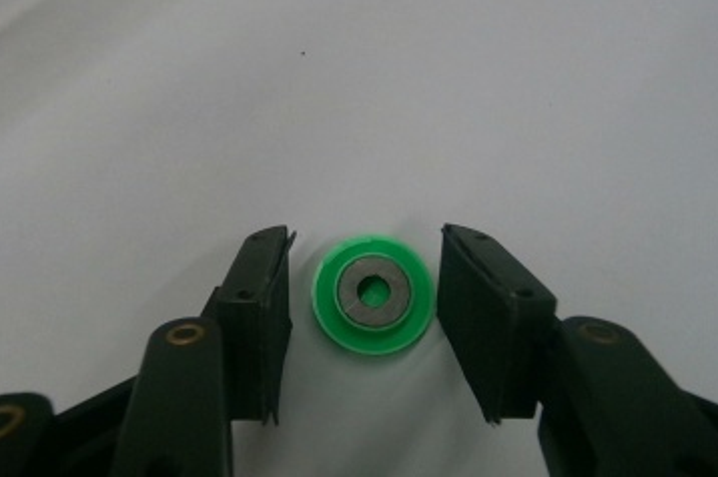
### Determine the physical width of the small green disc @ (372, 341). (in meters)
0.029 meters.

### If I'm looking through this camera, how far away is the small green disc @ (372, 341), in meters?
0.103 meters.

